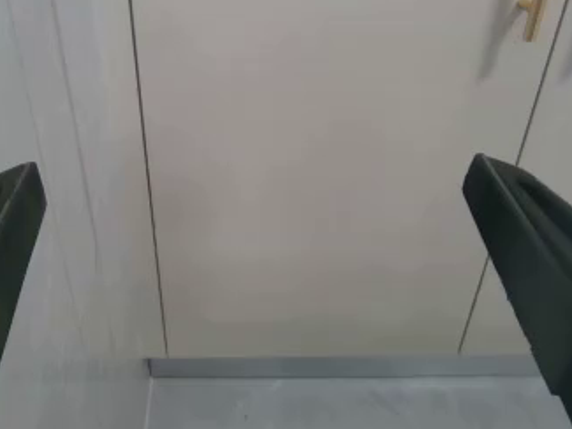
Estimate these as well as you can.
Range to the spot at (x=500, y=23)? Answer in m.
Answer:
0.564 meters
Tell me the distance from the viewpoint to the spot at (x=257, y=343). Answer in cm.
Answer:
79.7 centimeters
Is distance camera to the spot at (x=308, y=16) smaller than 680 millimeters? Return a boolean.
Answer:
true
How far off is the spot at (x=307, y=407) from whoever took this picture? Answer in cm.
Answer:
81.2 centimeters
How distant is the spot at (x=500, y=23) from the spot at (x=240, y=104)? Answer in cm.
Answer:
25.8 centimeters
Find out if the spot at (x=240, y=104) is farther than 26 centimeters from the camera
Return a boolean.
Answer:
true
